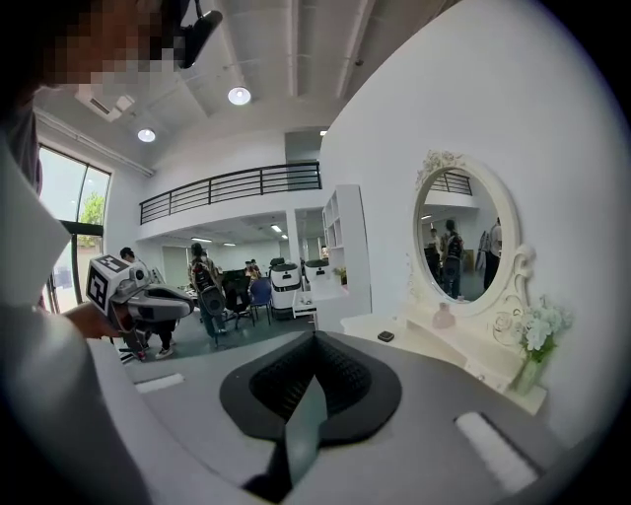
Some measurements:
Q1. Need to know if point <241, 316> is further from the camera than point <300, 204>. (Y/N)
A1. N

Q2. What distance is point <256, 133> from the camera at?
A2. 3.58 m

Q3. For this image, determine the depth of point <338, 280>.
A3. 2.05 m

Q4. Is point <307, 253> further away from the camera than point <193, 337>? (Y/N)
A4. Y

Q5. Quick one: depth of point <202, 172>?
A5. 3.41 m

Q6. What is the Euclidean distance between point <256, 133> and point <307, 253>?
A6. 4.32 m

